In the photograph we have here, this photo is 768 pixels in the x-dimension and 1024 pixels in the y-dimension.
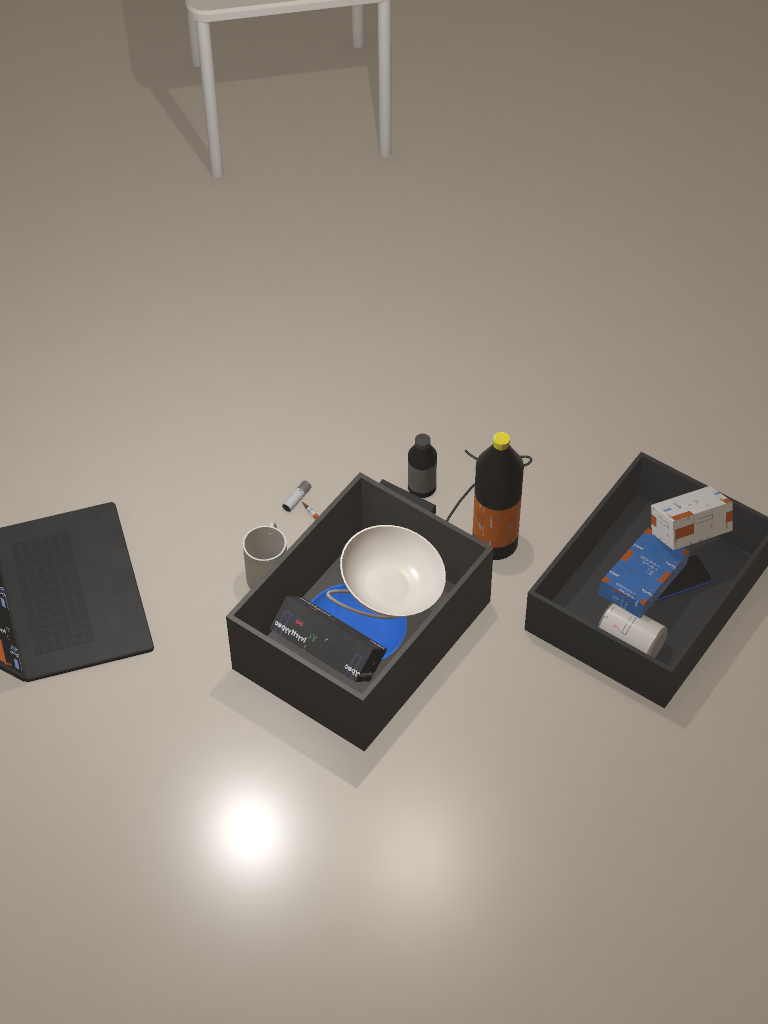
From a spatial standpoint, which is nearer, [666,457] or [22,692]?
[22,692]

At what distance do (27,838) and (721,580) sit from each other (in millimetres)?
1363

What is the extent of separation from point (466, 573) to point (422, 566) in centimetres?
9.7

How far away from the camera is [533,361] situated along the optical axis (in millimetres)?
4129

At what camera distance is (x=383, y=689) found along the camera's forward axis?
3.50 metres

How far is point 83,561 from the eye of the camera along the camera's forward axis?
381.2 cm

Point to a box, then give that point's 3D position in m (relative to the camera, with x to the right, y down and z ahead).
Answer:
(642, 574), at (0.472, 0.114, 3.667)

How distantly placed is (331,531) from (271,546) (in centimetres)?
12.6

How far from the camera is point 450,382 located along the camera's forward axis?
4.09 meters

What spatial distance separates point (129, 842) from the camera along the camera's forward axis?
346.3cm

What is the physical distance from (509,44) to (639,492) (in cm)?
136.4

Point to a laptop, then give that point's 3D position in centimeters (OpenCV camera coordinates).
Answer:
[68, 595], at (-59.1, 15.7, 376.4)

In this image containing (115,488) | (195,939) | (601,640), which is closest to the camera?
(195,939)

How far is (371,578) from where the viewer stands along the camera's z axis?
3.63 m

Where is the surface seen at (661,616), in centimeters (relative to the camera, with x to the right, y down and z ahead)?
(51.7, 19.5, 373.8)

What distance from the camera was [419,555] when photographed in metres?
3.66

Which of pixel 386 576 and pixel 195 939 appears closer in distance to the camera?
pixel 195 939

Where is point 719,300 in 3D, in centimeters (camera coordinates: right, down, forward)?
(70.7, -44.5, 422.9)

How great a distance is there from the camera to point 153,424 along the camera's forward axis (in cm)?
403.3
